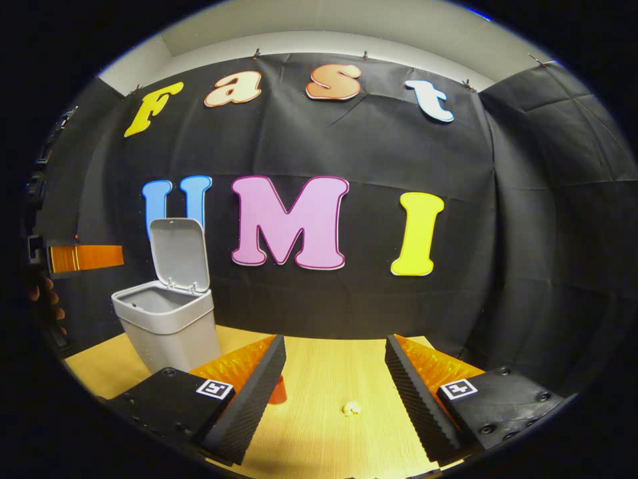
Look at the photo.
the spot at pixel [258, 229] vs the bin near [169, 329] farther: The spot at pixel [258, 229]
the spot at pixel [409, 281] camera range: 65 cm
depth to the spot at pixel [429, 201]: 61 cm
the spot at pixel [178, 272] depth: 41 cm
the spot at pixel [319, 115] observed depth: 60 cm
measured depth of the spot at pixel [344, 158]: 60 cm
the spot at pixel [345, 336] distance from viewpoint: 68 cm
